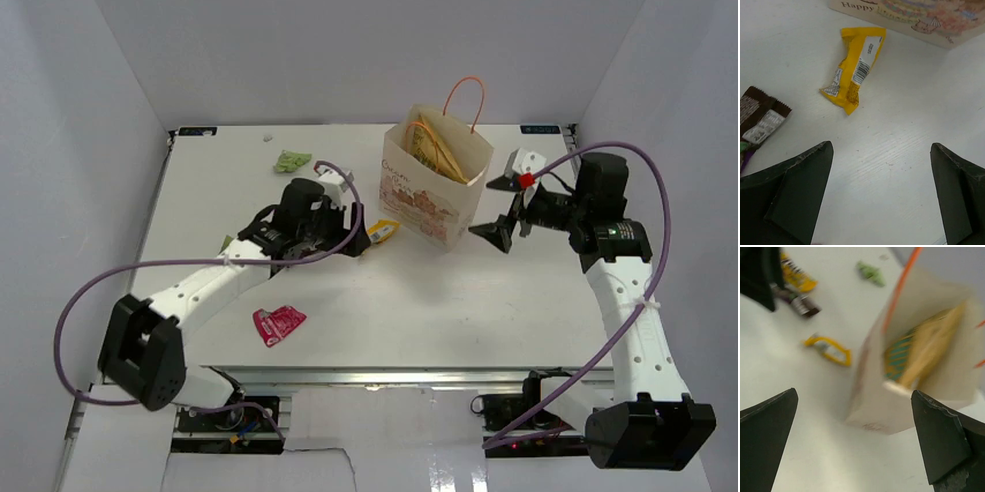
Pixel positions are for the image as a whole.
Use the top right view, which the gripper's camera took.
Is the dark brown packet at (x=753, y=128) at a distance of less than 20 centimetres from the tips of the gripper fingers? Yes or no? Yes
